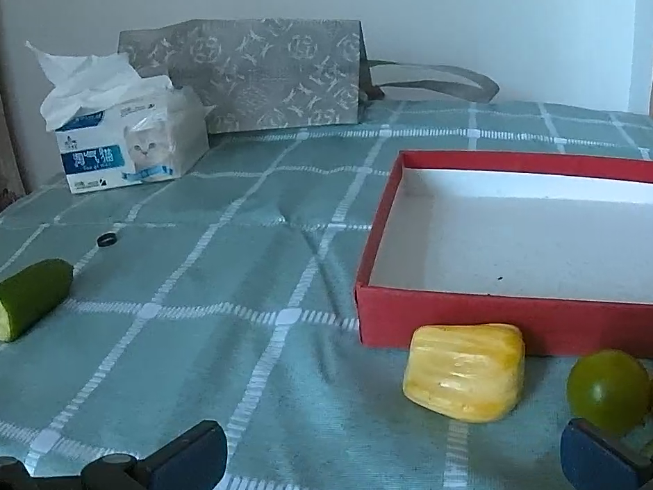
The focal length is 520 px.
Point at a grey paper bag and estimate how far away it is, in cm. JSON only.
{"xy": [254, 71], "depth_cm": 51.7}
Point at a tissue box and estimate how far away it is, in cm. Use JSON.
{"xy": [126, 144], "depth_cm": 42.3}
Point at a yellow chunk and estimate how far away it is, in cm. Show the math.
Location: (464, 372)
Endpoints: (404, 373), (524, 373)
Span in pixels = 524 - 404 = 120 px
True span ≈ 4.9 cm
Depth = focal length * true span / span in pixels = 520 * 4.9 / 120 = 21.2 cm
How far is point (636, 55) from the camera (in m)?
0.715
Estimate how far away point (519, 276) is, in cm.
29.1
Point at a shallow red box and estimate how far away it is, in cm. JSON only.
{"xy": [608, 324], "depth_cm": 21.9}
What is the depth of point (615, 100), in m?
0.776
